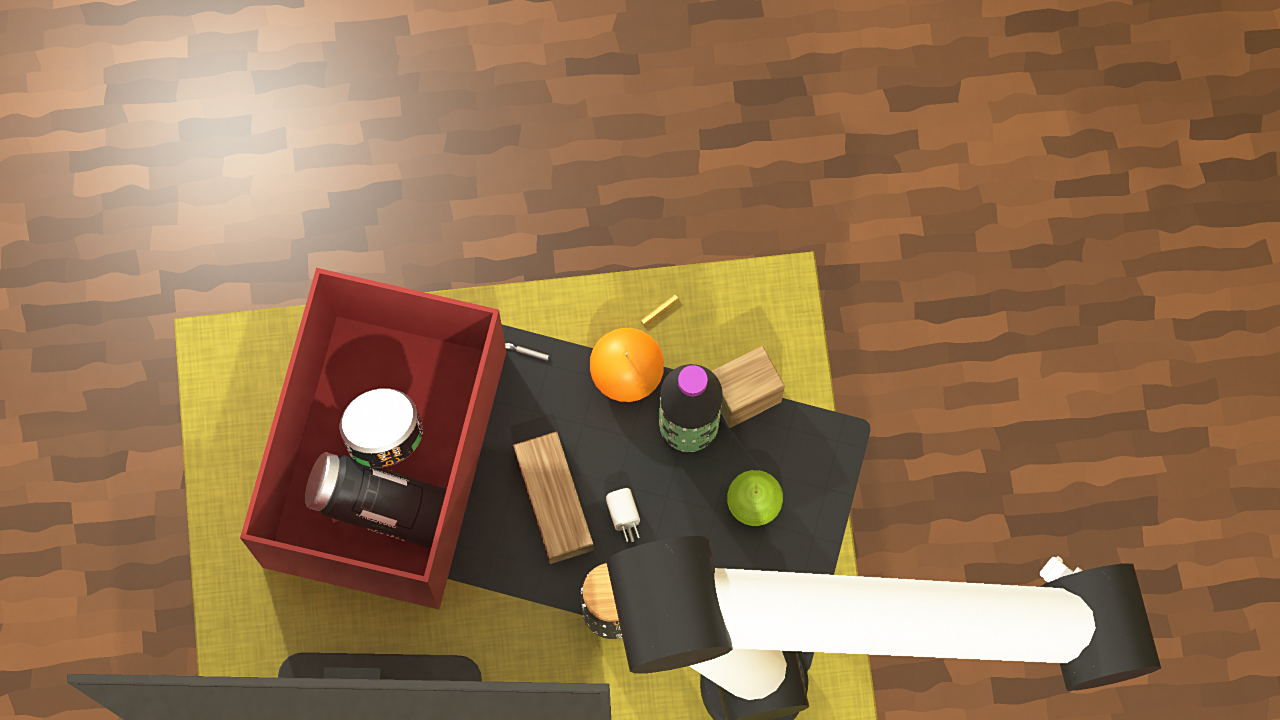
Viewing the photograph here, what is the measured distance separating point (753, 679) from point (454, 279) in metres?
1.31

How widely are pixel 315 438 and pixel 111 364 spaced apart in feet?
2.90

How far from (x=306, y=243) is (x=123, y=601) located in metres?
0.57

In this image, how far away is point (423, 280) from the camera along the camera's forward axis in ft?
12.09

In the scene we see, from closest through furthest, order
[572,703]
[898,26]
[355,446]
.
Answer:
[572,703] → [355,446] → [898,26]

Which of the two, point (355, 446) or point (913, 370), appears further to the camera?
point (913, 370)

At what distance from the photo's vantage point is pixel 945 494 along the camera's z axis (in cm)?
360.6

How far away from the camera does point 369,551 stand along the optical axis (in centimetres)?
282.6

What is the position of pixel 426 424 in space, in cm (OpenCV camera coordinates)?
(-23.7, 7.2, 286.3)

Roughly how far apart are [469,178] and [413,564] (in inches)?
40.34

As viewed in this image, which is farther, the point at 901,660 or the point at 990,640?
the point at 901,660

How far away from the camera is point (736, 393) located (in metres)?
2.80

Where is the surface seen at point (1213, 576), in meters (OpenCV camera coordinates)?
(0.796, 0.300, 3.577)

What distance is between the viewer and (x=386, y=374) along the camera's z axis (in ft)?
9.44

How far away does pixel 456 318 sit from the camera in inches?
109.47

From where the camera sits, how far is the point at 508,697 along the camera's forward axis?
2.44 metres

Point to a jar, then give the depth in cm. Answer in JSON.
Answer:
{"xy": [375, 499], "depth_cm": 274.4}

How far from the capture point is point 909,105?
3756mm

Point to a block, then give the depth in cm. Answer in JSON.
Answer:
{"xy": [553, 497], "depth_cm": 280.7}
